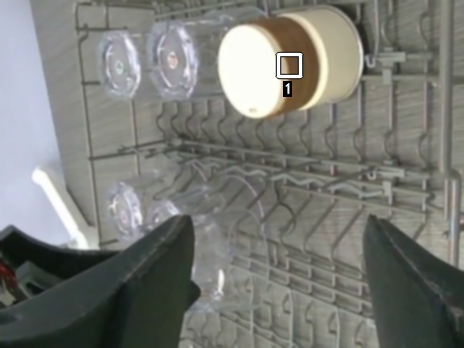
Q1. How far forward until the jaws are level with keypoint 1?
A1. 7.0 inches

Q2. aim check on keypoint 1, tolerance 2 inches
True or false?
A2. false

